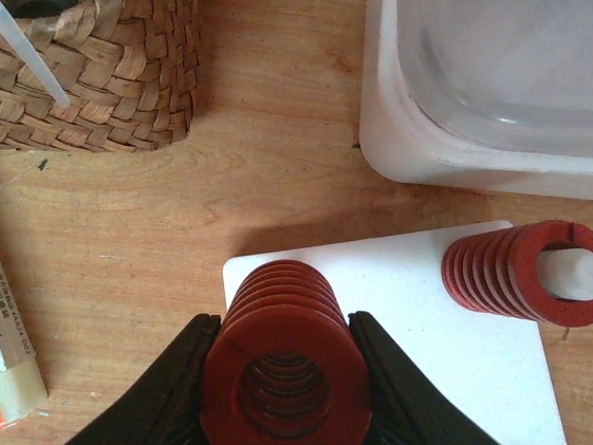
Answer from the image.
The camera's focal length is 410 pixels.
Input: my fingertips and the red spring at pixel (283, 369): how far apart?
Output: 8 mm
